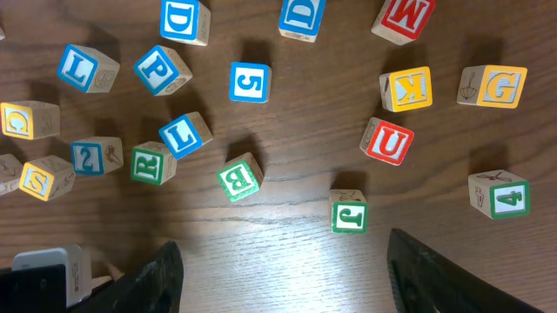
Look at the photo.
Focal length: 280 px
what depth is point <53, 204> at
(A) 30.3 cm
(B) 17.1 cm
(A) 30.3 cm

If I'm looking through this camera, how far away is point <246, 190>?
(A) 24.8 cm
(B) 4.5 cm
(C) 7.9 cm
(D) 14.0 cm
(A) 24.8 cm

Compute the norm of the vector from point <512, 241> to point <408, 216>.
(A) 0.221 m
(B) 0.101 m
(B) 0.101 m

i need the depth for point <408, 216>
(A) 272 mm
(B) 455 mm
(A) 272 mm

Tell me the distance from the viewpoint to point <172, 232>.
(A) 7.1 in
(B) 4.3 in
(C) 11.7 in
(C) 11.7 in

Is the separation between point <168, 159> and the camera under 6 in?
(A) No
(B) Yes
(A) No

